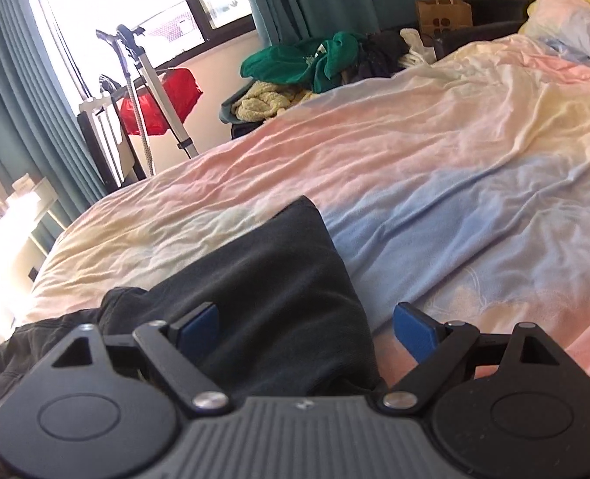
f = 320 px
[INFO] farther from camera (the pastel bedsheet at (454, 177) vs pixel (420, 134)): pixel (420, 134)
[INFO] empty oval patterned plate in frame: no
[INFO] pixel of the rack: (161, 99)
